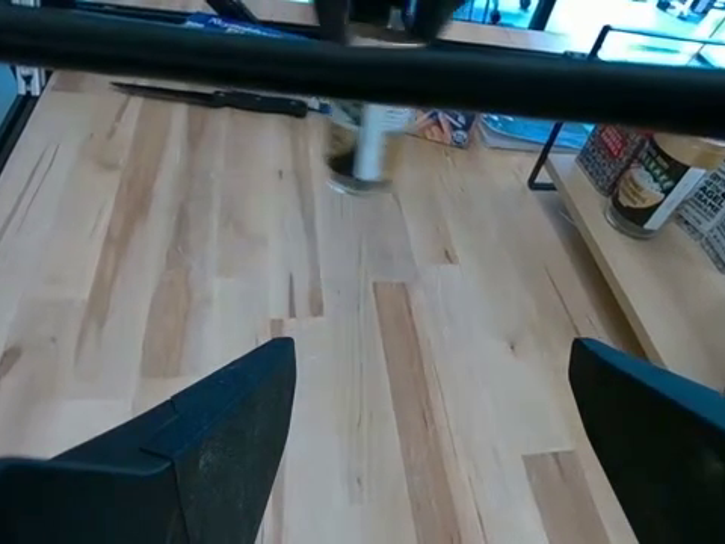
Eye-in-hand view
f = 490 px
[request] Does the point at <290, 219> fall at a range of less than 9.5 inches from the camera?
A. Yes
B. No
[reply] B.
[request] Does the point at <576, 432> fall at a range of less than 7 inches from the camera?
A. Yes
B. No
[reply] B.
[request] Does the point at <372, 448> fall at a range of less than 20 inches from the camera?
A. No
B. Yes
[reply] B.
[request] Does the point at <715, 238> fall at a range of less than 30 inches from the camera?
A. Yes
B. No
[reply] A.
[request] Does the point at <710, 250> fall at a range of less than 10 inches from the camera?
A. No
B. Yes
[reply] A.
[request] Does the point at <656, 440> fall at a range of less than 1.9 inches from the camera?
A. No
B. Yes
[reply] A.
